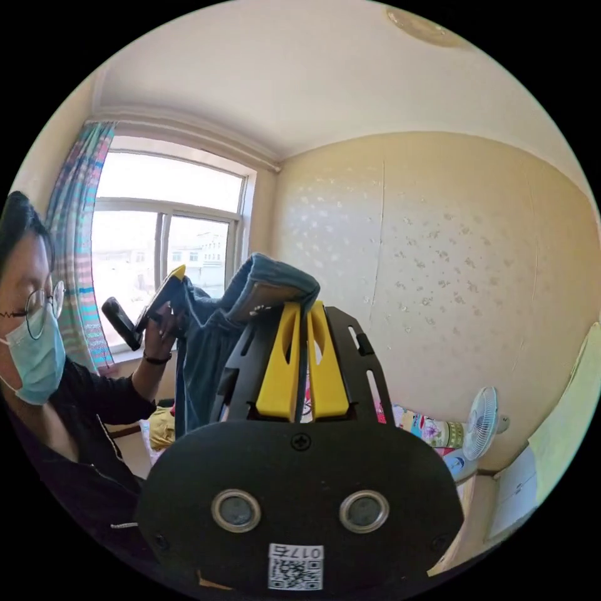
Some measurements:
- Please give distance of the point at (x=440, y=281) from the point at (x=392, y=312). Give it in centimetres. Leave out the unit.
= 42
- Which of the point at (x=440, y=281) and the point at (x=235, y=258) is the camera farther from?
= point at (x=235, y=258)
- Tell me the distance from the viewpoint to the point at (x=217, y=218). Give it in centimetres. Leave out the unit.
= 158
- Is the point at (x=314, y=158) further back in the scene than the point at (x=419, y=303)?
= Yes
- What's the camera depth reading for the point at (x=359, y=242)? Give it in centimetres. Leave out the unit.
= 129
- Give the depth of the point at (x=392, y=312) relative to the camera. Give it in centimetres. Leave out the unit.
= 121
